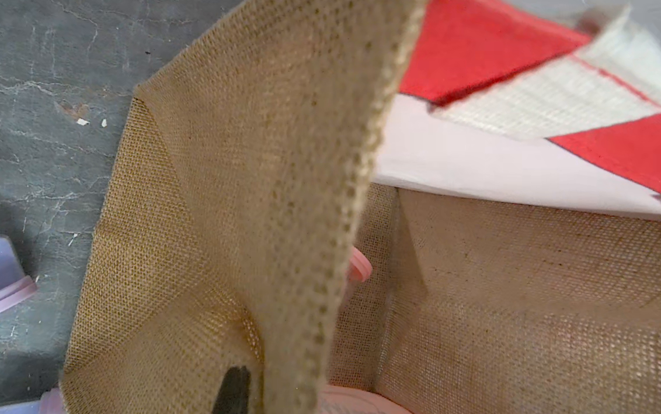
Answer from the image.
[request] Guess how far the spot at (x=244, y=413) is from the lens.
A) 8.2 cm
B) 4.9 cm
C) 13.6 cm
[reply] A)
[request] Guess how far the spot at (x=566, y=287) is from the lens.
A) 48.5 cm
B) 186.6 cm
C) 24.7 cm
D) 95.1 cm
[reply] C)
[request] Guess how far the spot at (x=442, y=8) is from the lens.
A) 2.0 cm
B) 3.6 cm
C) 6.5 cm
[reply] C)
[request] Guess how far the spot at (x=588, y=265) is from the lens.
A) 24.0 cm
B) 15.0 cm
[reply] A)
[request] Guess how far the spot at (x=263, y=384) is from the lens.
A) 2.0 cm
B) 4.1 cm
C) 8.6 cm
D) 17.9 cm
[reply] C)
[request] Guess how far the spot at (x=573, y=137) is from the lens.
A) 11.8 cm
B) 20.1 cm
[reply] A)
